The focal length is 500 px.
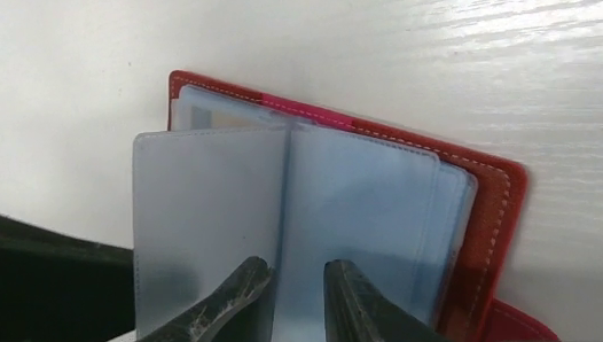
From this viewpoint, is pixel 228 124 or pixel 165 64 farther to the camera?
pixel 165 64

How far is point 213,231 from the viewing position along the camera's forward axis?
16.1 cm

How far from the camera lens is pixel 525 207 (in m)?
0.136

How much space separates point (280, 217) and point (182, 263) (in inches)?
1.65

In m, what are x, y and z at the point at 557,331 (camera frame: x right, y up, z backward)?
(0.072, -0.045, -0.134)

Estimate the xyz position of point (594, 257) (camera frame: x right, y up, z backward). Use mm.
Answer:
(76, -22, -126)

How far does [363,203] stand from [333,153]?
20 millimetres

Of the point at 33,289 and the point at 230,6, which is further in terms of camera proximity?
the point at 230,6

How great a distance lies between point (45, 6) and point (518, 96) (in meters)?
0.290

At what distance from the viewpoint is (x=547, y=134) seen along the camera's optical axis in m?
0.130

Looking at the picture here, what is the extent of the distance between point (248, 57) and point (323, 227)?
7.6 cm

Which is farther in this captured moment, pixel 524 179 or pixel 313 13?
pixel 313 13

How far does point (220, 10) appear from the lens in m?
0.207

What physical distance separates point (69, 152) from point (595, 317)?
30.5 centimetres

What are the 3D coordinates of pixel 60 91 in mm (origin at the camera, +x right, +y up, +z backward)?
(-152, 50, -316)

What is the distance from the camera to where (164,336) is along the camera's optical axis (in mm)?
82

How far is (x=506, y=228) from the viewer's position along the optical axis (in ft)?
0.453

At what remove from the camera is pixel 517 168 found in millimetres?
135

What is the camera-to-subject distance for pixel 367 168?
159 millimetres

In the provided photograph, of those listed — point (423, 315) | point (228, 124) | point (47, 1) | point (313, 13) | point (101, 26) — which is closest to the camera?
point (423, 315)

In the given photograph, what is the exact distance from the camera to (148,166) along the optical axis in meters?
0.140

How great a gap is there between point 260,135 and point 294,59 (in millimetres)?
36

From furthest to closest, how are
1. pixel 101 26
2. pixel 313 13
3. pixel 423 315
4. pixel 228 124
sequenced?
pixel 101 26 > pixel 228 124 > pixel 313 13 > pixel 423 315
